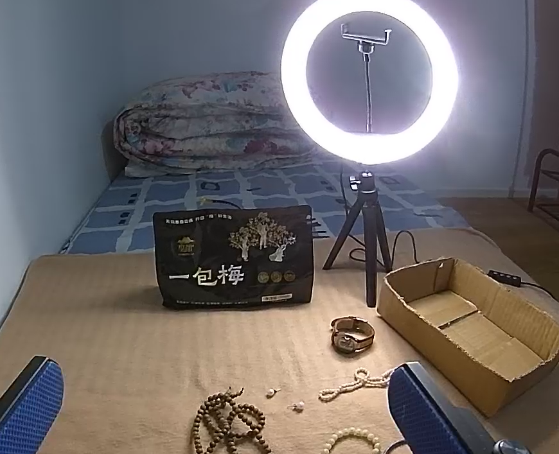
> The surface at (204, 26) nearer to the lens than the surface at (20, 359)?
No.
> Distance to the surface at (529, 58) exceeds distance to the surface at (164, 14) by how much? Say it as you would aloud.
Thirty-eight centimetres.
> What distance separates the surface at (430, 350) from the camera? Say it as you would aloud.
Forty-seven centimetres.
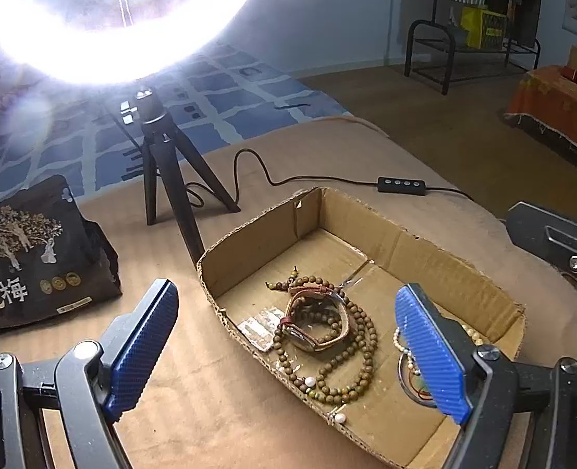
> The surface at (365, 291) nearer to the lens than the surface at (169, 43)?
No.
> Distance to the surface at (182, 195) exceeds distance to the surface at (273, 423) by how much? Say it as you would aloud.
Seven centimetres.
> What distance separates the surface at (94, 137) from the camera? Say it as you would aloud.
Sixty-one centimetres.
